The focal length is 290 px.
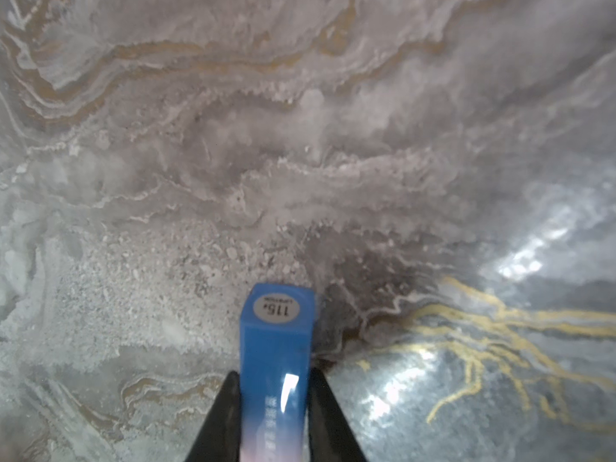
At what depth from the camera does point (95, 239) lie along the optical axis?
10.7 centimetres

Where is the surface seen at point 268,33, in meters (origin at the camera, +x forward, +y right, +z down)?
(0.071, -0.011, -0.047)

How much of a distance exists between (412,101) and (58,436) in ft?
0.836

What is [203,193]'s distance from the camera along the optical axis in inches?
3.53

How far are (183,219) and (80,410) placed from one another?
0.141 meters

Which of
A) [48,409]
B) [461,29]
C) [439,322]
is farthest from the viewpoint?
[48,409]

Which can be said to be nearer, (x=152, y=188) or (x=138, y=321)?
(x=152, y=188)

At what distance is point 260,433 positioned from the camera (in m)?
0.087

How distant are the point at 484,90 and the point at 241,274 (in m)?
0.080

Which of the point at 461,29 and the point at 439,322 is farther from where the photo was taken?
the point at 439,322

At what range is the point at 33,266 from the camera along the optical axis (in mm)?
122

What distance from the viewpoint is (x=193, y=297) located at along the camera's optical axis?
0.104m

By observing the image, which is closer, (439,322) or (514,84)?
(514,84)

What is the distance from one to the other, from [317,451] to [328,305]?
0.036m

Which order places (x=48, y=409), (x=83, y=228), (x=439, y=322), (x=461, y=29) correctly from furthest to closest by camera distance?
(x=48, y=409) → (x=83, y=228) → (x=439, y=322) → (x=461, y=29)

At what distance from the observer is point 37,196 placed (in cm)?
10.8

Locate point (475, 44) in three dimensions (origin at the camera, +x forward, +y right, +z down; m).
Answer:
(0.064, 0.035, -0.037)

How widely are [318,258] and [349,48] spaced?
52 mm

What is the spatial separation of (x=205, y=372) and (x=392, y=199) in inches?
3.80

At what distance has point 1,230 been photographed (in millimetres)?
120

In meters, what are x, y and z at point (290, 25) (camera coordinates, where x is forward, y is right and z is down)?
(0.070, -0.005, -0.048)

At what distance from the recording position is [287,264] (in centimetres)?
9.1

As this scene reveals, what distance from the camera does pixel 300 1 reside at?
68mm
